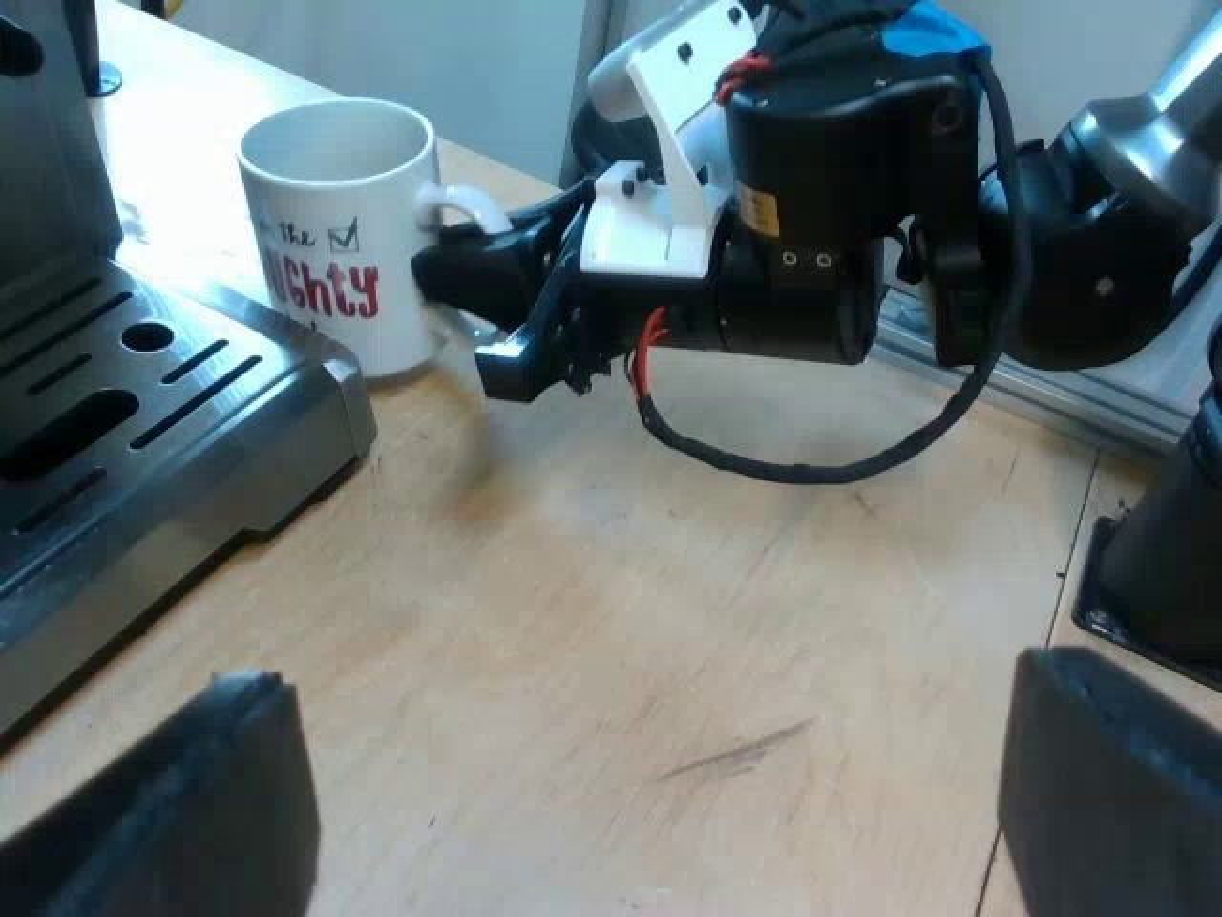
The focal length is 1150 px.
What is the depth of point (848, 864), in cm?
39.8
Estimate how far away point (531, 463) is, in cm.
51.5
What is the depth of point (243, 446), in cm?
41.8
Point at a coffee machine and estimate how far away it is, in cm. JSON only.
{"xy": [176, 419], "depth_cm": 41.8}
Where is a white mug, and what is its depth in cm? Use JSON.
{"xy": [363, 224], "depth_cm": 45.5}
